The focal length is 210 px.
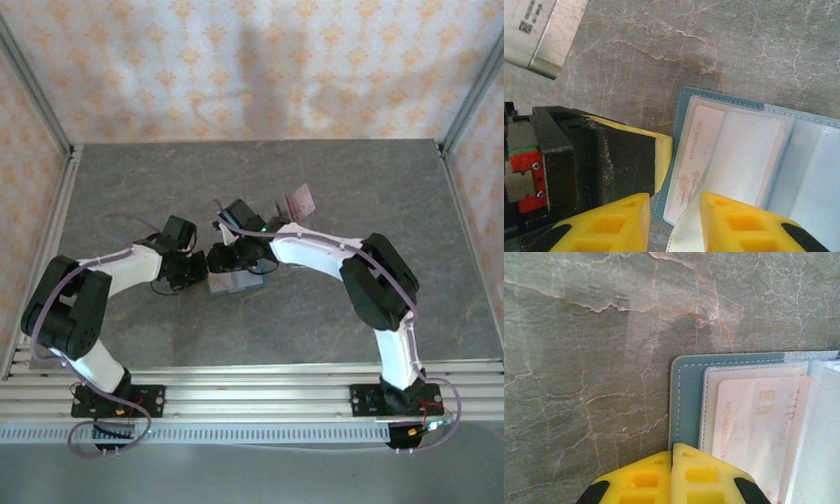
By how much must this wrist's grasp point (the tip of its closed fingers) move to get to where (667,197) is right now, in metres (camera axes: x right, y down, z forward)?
(-0.005, 0.021, 0.064)

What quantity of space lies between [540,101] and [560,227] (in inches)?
8.81

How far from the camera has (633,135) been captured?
0.099m

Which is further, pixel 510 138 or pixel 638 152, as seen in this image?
pixel 638 152

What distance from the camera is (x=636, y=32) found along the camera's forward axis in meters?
0.166

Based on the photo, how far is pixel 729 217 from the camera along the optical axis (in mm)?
70

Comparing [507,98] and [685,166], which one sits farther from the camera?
[507,98]

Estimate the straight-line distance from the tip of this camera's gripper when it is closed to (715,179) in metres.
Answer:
0.041

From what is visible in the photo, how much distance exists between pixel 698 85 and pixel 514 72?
260 millimetres

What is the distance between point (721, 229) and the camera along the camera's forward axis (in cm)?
6.1

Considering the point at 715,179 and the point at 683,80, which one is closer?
the point at 715,179

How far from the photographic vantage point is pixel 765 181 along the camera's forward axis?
117 mm

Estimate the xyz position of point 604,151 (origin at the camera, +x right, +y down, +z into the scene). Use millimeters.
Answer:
(-29, 11, 86)

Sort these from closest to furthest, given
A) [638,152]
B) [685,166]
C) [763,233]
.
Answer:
[763,233], [638,152], [685,166]

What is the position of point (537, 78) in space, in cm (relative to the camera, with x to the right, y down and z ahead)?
(-16.2, -5.4, 24.1)

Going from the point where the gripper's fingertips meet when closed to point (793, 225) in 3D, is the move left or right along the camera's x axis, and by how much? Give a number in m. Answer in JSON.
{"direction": "right", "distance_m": 0.036}

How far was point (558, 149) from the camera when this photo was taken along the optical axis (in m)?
0.067

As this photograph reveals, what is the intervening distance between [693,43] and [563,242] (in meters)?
0.132

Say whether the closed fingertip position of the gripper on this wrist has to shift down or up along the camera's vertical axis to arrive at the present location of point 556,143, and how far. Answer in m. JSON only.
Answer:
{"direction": "up", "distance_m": 0.029}

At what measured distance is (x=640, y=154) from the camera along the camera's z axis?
0.343 feet

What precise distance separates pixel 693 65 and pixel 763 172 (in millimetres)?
83

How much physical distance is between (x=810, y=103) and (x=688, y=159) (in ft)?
0.270

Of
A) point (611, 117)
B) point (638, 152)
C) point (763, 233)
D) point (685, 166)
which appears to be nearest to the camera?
point (763, 233)

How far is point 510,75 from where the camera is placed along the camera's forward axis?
273mm

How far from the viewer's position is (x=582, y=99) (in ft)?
0.668

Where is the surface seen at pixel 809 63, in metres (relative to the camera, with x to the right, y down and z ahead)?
(0.074, -0.033, 0.111)

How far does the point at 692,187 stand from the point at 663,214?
0.124ft
